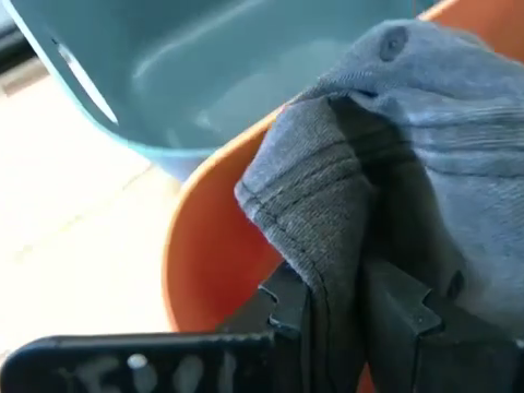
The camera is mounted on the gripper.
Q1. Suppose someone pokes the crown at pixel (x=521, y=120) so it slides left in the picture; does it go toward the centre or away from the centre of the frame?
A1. toward the centre

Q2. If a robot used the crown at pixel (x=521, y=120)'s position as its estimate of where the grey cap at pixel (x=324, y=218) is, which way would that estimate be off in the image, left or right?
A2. right

